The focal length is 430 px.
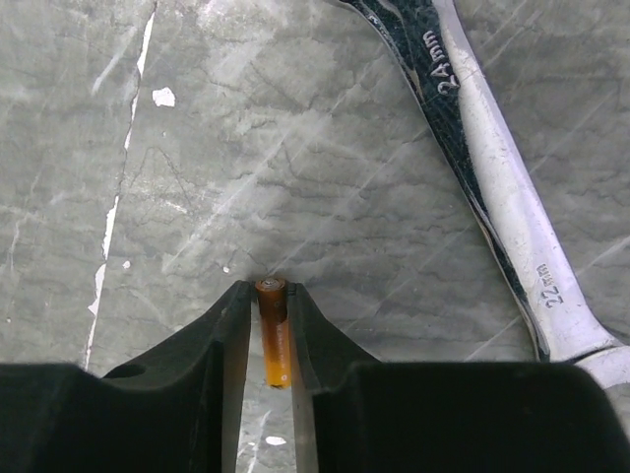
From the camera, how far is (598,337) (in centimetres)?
14.9

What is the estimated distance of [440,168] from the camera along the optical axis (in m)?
0.136

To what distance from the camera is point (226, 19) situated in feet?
0.392

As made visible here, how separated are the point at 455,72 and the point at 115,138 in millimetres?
104

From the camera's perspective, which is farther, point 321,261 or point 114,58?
point 321,261

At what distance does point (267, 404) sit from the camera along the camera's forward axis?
173 mm

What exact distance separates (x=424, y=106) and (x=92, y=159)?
0.106 meters

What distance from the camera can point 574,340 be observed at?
0.149 metres

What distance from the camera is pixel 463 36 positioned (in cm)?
11.6

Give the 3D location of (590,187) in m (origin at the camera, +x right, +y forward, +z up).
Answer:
(0.085, 0.138, 0.015)

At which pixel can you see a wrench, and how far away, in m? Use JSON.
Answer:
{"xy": [503, 197], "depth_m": 0.131}

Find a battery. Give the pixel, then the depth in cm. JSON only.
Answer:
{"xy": [273, 335], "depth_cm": 15.0}

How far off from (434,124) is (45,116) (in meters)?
0.121

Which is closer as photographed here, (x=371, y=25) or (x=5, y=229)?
(x=371, y=25)

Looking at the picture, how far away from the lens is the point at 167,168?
136 millimetres

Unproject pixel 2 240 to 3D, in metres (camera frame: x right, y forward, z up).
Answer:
(-0.114, 0.146, -0.002)

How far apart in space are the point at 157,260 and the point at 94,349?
2.00 inches

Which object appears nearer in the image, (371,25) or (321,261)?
(371,25)

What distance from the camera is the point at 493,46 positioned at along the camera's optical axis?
12.2 centimetres
